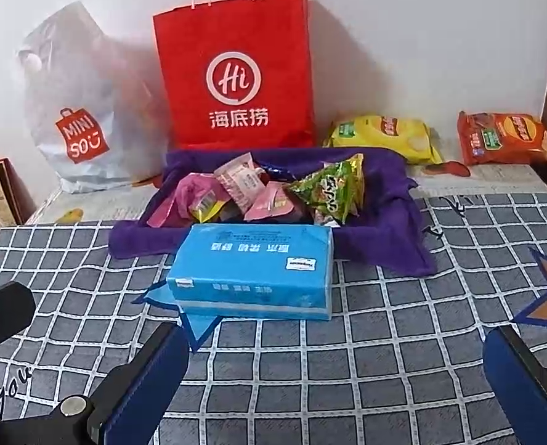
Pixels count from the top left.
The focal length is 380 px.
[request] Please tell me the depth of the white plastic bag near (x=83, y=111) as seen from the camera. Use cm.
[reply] Roughly 54.0 cm.
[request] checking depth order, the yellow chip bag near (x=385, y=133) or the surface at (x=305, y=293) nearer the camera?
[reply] The surface at (x=305, y=293).
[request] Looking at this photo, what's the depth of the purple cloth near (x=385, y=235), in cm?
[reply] Roughly 39.6 cm.
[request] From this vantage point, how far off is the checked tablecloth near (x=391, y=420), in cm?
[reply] Roughly 26.1 cm.
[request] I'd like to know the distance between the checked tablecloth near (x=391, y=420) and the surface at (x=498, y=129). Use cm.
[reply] Roughly 53.7 cm.
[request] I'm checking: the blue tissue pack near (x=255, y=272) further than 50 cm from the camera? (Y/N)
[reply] N.
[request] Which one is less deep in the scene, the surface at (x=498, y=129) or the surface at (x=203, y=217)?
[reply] The surface at (x=203, y=217).
